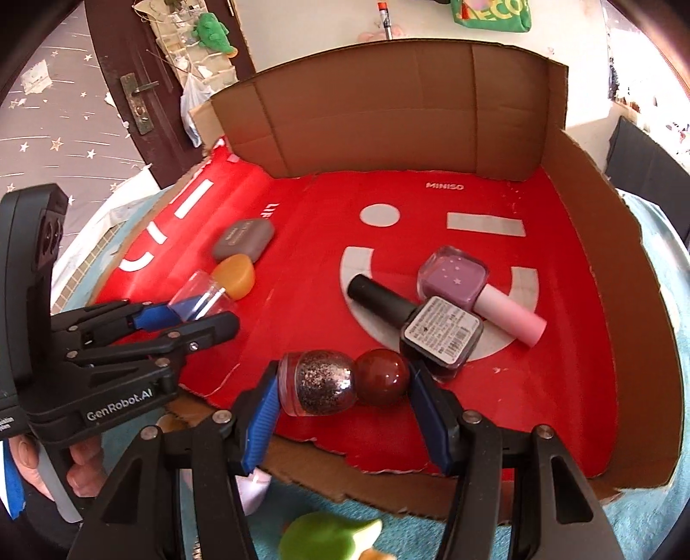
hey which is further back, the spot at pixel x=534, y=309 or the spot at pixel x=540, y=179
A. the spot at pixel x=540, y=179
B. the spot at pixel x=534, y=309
A
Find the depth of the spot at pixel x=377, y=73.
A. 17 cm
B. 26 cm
A
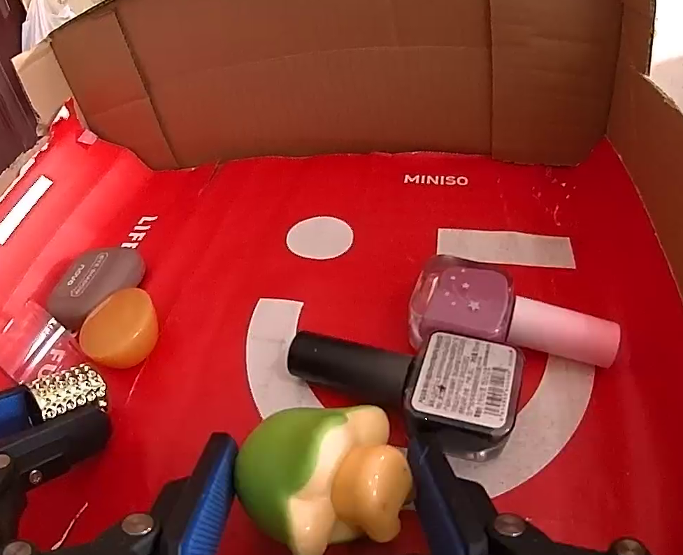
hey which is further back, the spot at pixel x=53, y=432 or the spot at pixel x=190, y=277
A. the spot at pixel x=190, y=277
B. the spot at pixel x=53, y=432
A
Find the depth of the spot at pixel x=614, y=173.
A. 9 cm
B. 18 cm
B
